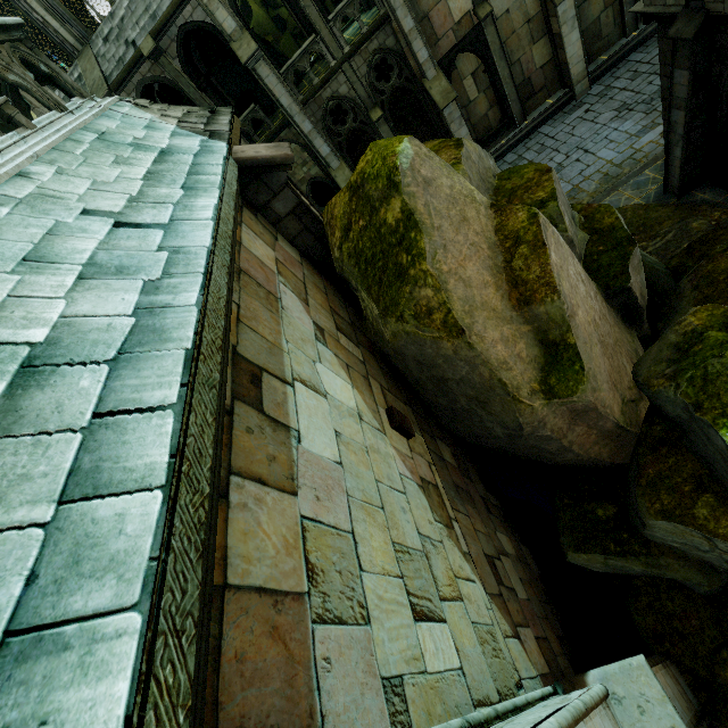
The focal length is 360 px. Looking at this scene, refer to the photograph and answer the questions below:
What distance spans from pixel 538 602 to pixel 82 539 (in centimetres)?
702

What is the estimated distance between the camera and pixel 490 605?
4.43 m

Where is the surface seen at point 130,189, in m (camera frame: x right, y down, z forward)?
(-2.33, -1.74, 3.63)

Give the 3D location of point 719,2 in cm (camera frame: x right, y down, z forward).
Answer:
(843, -857, 863)

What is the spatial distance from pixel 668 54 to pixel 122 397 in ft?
55.8

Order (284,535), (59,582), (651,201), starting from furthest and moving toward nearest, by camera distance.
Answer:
1. (651,201)
2. (284,535)
3. (59,582)

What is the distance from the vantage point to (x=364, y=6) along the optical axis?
58.6 feet

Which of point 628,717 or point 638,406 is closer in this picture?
point 628,717

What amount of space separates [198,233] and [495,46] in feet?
69.4

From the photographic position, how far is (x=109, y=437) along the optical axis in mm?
1639

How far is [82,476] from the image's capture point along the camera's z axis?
150 centimetres

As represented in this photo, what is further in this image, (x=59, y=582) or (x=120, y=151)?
(x=120, y=151)

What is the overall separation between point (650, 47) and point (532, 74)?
5.35 m

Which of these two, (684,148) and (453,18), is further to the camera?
(453,18)

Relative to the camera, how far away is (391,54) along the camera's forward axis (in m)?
16.8

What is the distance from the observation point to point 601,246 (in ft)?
20.3

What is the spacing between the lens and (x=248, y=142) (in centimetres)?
1825

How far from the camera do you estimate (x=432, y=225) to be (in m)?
4.41

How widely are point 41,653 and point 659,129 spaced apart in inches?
858

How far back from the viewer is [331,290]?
22.4ft

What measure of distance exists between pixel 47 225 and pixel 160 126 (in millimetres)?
3654

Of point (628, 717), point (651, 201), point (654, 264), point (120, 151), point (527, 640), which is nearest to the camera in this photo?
point (628, 717)

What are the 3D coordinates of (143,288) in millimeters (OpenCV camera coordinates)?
(-1514, -520, 2504)
